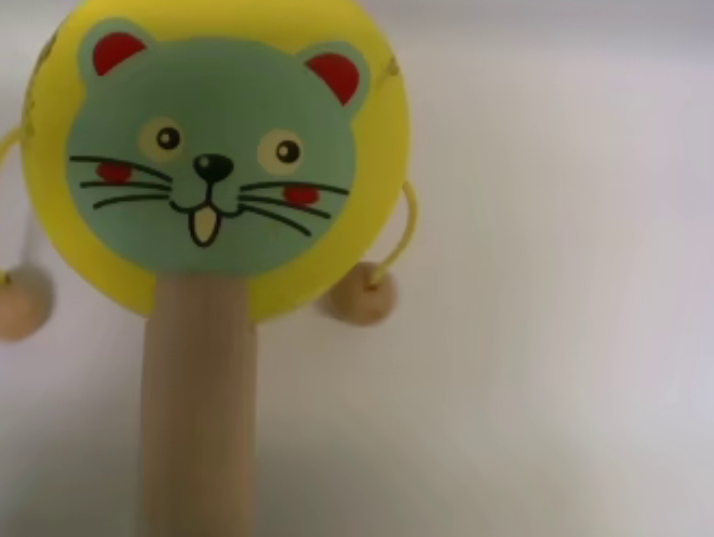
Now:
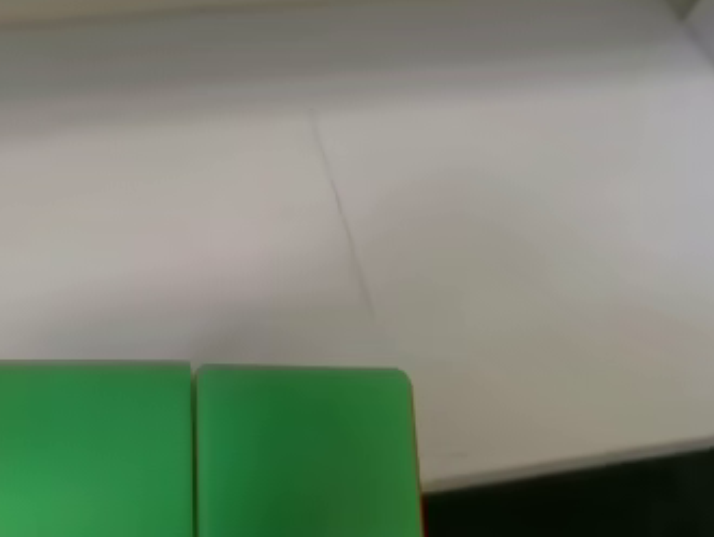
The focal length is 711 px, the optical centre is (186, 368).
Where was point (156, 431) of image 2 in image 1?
moved
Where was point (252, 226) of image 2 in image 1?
out of view
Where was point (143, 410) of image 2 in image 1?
moved
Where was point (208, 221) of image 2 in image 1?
out of view
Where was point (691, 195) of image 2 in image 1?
out of view
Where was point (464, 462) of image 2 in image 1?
out of view
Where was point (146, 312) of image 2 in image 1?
out of view
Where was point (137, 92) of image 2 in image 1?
out of view
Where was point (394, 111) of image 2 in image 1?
out of view
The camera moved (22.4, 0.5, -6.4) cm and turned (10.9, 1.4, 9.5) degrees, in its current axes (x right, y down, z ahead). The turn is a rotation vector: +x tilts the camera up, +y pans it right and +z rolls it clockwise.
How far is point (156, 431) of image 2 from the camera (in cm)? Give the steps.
In image 1: it moved, so can't triangulate
Estimated depth ≈ 8.4 cm
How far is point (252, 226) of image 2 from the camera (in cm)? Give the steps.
In image 1: out of view, so can't triangulate
Estimated depth ≈ 24.0 cm
